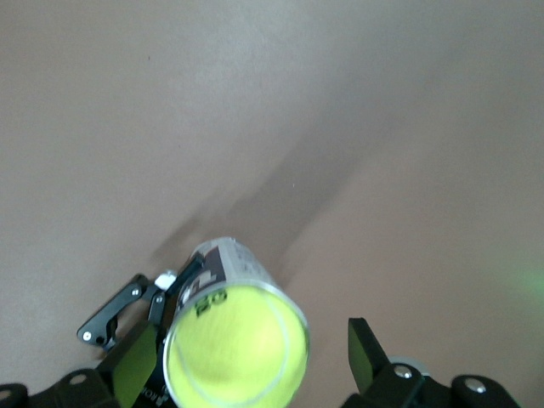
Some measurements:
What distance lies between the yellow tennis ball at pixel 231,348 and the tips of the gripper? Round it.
about 2 cm

